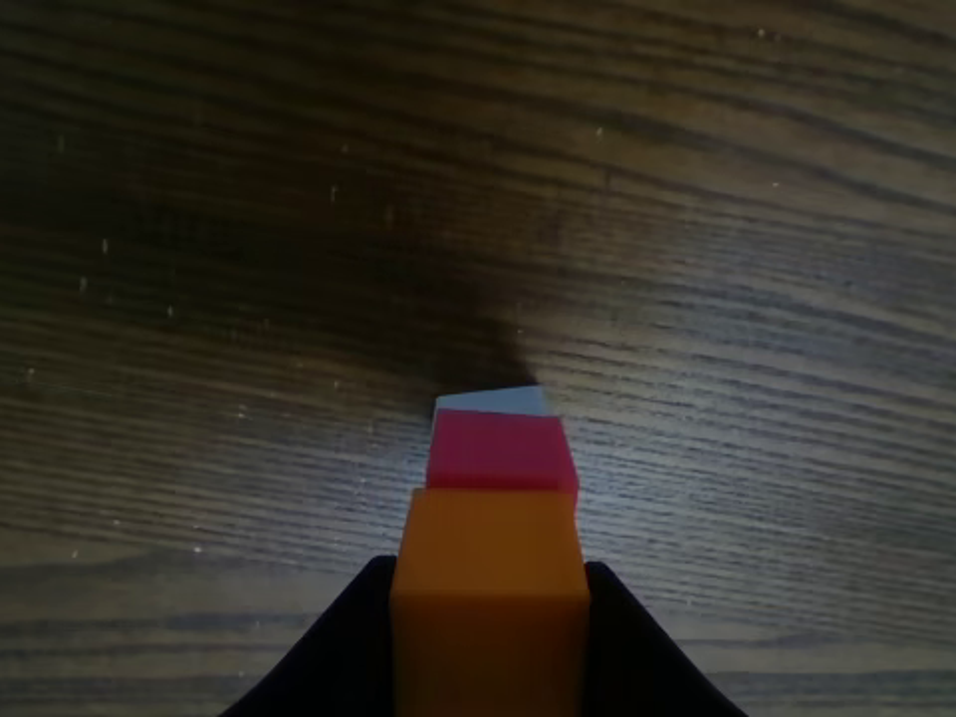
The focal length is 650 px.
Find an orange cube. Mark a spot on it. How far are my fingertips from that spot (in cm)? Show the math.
Where the fingertips would meet: at (482, 598), depth ≈ 9.7 cm
Orange cube: at (490, 598), depth ≈ 7.9 cm
Forward = object depth - fingertip depth = 7.9 - 9.7 = -1.8 cm
Right of the fingertips ≈ 0.1 cm
Down from the fingertips ≈ -0.7 cm
Straight-line distance = √(forward² + right² + down²) = √((-1.8)² + 0.1² + (-0.7)²) = 1.9 cm
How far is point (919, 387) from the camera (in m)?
0.16
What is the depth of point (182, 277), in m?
0.15
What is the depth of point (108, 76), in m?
0.14
